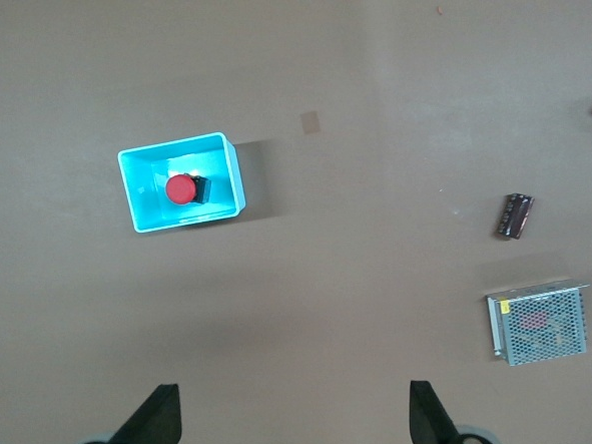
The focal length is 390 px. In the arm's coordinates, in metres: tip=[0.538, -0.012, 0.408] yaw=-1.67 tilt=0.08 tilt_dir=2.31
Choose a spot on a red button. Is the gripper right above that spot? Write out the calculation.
Red button: at (181, 187)
Going straight down, the gripper lands at: (330, 245)
Gap right in the image ≈ -0.187 m
Gap up in the image ≈ 0.087 m
Image right, in the arm's axes = (cos(yaw), sin(yaw)) = (cos(-1.67), sin(-1.67)) = (-0.099, -0.995)
Image up, in the arm's axes = (-sin(yaw), cos(yaw)) = (0.995, -0.099)
Move = gap right * image right + gap up * image up = -0.187 * (-0.099, -0.995) + 0.087 * (0.995, -0.099) = (0.105, 0.177) m
New position = tip + move = (0.538, -0.012) + (0.105, 0.177) = (0.643, 0.165) m
Length of the move = sqrt(0.105^2 + 0.177^2) = 0.206 m
Lined up (within 0.02 m)? 0.206 >= 0.02, so no
